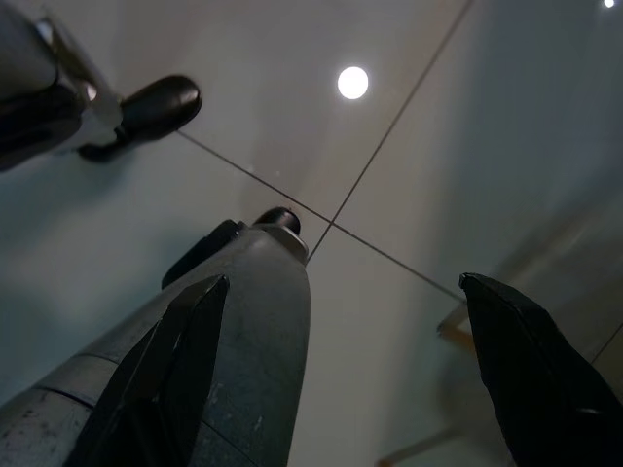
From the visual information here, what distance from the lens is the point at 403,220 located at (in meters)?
0.639

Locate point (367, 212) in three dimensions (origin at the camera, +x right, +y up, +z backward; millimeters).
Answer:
(91, 22, -634)

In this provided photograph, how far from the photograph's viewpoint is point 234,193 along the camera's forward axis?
0.655 meters

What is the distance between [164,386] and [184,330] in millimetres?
13

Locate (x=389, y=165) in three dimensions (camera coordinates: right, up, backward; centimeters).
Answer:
(12.5, 9.5, -62.6)

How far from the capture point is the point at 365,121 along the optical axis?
0.614 meters

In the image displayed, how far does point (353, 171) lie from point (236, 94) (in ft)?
0.708

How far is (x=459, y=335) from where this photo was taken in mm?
669

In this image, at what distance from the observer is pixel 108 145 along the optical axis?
0.614m

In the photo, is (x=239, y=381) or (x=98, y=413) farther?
(x=239, y=381)

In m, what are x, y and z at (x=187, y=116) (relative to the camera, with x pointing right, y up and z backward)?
(-0.193, 0.171, -0.615)

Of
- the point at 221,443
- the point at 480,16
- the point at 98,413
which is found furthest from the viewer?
the point at 480,16

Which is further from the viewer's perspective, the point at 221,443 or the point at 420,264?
the point at 420,264

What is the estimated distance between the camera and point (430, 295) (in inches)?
25.89

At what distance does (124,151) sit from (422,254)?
0.507 m

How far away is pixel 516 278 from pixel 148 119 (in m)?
0.646

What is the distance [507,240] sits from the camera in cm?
65.0

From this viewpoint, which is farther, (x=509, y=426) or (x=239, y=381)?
(x=239, y=381)

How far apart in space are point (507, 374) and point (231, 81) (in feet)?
1.952

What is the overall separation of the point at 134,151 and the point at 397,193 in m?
0.423

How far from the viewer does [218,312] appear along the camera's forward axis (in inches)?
4.29

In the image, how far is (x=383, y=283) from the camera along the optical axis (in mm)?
652

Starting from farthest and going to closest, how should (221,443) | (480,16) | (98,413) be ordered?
(480,16) > (221,443) > (98,413)
